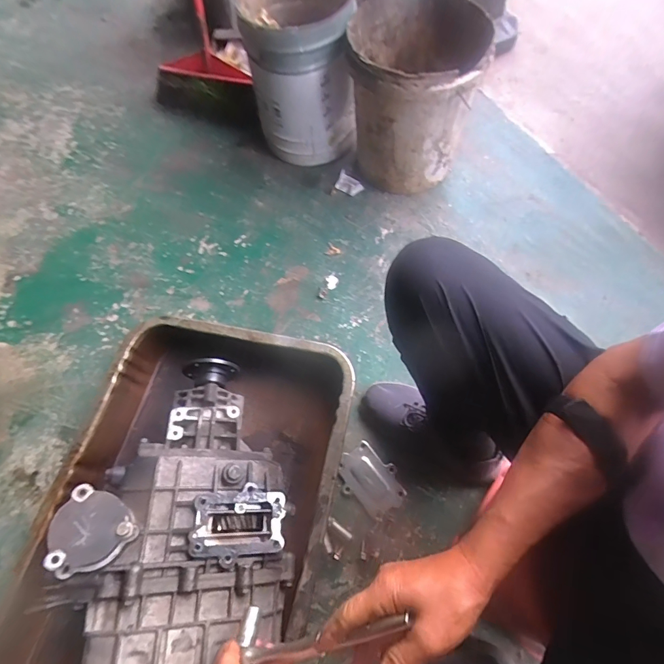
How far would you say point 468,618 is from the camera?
311 millimetres

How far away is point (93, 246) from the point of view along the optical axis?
3.137 feet

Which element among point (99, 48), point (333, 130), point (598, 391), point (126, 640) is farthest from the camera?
point (99, 48)

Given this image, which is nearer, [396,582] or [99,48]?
[396,582]

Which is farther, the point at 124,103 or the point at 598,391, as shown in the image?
the point at 124,103

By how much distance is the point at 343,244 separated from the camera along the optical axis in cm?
93.1

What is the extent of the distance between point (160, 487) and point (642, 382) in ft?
1.874

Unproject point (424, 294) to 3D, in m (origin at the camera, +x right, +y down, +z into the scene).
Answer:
(0.093, -0.038, 0.386)

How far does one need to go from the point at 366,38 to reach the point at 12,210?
96.0 centimetres

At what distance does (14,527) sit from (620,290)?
4.135 ft

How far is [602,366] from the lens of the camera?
13.43 inches

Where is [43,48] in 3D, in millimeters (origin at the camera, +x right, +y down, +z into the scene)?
(-976, -964, 1322)

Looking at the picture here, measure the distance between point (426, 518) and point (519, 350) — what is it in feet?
1.431

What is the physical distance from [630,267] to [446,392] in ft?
2.282

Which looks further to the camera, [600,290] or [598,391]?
[600,290]

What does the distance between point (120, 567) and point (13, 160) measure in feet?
3.710

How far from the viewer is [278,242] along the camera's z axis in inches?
37.07

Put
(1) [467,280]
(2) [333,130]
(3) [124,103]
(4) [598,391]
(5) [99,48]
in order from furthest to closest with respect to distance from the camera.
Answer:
(5) [99,48] > (3) [124,103] > (2) [333,130] > (1) [467,280] > (4) [598,391]

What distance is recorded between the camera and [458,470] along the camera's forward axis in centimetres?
70.9

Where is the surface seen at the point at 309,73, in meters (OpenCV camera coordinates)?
(-0.045, -0.516, 0.765)

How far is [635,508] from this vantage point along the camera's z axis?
35.9cm

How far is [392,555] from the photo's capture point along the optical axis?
67.0 centimetres

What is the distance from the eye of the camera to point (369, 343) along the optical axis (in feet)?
2.728
